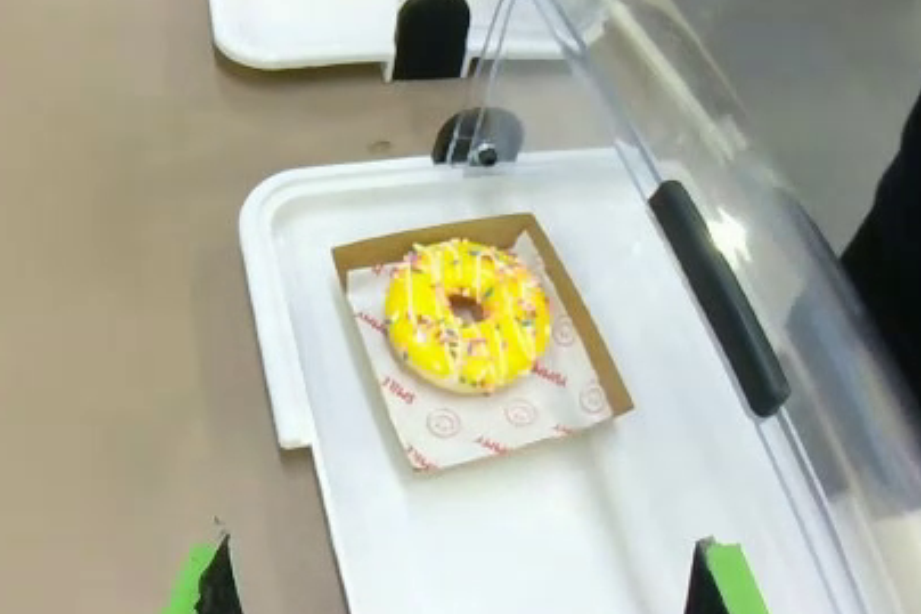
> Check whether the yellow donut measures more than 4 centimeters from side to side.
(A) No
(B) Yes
B
